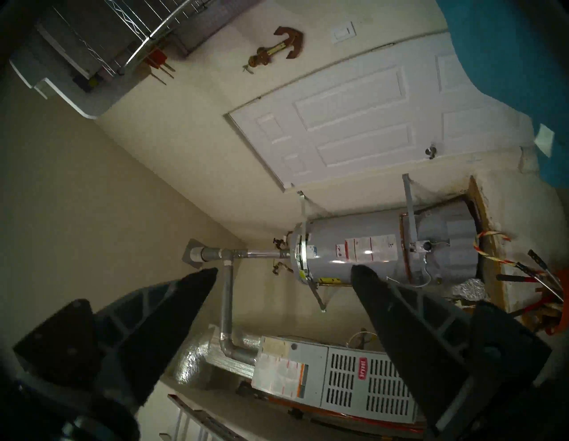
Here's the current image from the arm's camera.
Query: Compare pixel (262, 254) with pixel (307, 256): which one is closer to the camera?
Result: pixel (307, 256)
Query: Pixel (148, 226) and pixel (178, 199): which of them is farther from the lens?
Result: pixel (178, 199)
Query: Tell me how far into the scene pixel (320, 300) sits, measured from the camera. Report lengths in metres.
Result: roughly 2.01 m
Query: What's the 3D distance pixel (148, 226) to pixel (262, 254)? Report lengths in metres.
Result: roughly 1.16 m
